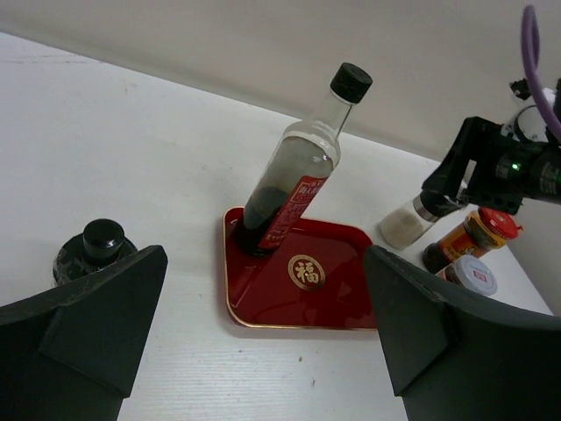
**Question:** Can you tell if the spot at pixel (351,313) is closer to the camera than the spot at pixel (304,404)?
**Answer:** No.

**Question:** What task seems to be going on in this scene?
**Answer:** Robot grippers seem to be moving or arranging bottles and jars around a tray on a white table.

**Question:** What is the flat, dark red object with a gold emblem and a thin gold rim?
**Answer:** It is a small rectangular tray.

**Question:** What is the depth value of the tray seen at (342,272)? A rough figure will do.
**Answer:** 0.49 m.

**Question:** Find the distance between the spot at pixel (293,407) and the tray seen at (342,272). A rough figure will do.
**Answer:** 0.20 m.

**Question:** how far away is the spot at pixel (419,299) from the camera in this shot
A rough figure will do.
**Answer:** 0.09 m.

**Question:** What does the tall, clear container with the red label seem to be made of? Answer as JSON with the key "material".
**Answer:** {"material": "glass"}

